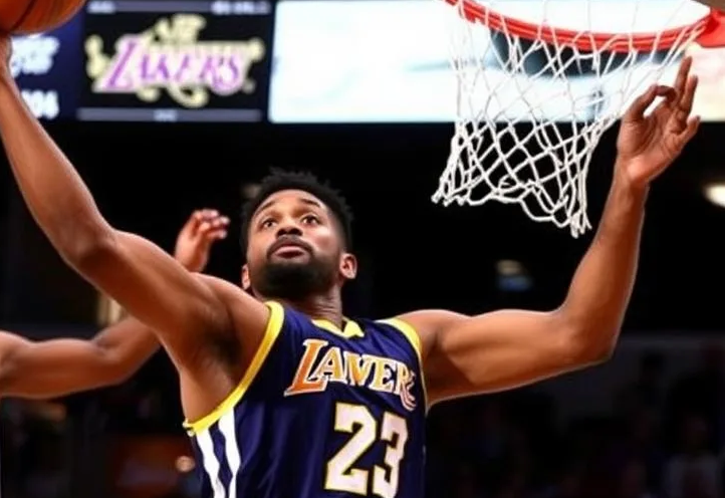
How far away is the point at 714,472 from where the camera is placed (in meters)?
14.7

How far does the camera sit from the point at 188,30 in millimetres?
15689

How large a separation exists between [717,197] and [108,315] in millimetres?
3479

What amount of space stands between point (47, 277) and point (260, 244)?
1302 centimetres

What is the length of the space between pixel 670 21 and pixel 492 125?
506 millimetres

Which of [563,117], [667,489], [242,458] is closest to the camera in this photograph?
[242,458]

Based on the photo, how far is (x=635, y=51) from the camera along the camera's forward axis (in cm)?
736

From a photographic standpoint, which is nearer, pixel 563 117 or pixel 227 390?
pixel 227 390

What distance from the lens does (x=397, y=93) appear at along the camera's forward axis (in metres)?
15.3

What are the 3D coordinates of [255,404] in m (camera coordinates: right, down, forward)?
(-0.18, 0.26, 5.83)

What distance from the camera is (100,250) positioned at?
18.1ft

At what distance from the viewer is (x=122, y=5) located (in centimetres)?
1581

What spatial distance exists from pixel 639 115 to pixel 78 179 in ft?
3.47

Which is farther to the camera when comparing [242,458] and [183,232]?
[183,232]

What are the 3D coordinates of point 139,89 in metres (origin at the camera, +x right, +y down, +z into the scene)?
(-1.02, -0.73, 15.74)

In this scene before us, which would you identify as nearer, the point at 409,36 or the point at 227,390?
the point at 227,390

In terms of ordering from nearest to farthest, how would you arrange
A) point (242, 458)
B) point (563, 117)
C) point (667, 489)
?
1. point (242, 458)
2. point (563, 117)
3. point (667, 489)

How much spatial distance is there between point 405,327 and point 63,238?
1.05 meters

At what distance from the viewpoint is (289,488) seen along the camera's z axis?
5760mm

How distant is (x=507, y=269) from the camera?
17.9 metres

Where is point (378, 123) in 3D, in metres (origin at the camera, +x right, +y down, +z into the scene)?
(0.07, -0.56, 15.28)

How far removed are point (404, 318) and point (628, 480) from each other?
27.1ft

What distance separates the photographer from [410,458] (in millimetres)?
6020
